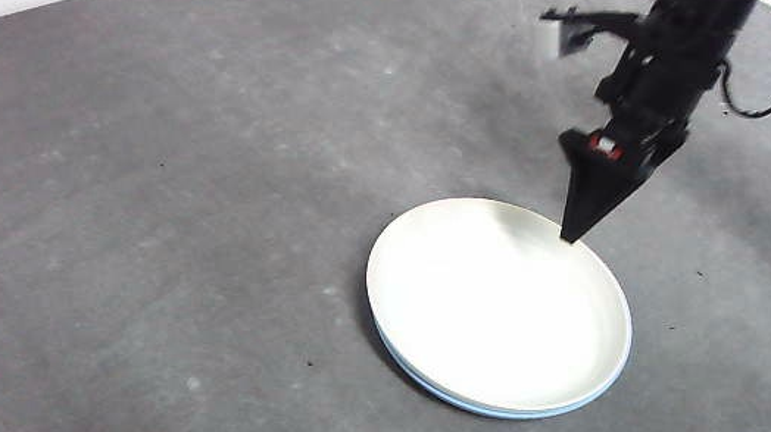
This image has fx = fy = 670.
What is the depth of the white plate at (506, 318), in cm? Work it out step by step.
True size ≈ 20.2 cm
Opposite edges: (370, 259), (624, 360)
Size in the image = √((624 - 370)² + (360 - 259)²) = 273 px
Depth = focal length · true size / size in the image = 670 · 20.2 / 273 = 49.6 cm
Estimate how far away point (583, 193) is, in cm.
51.2
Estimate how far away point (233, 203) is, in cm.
56.5
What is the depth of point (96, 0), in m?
0.717
